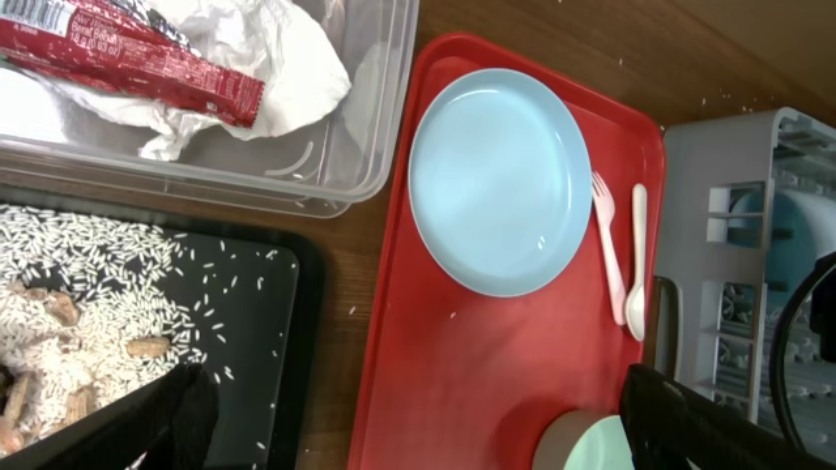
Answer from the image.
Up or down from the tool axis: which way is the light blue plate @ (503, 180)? down
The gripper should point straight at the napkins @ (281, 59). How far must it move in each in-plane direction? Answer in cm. 8.6 cm left / 5.5 cm up
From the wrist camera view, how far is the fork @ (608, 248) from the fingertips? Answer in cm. approximately 37.1 cm
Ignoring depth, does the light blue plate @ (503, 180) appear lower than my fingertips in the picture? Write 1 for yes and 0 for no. 0
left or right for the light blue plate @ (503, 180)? right
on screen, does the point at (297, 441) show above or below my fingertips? below
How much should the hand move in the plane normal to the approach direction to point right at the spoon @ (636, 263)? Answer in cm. 22.0 cm right / 14.0 cm down
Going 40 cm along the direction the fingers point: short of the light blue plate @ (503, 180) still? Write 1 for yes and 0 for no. 0
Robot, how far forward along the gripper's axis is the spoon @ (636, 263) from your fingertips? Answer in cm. approximately 30.1 cm
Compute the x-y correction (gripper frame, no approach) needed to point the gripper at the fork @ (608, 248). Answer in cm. 18.6 cm right / 12.1 cm down
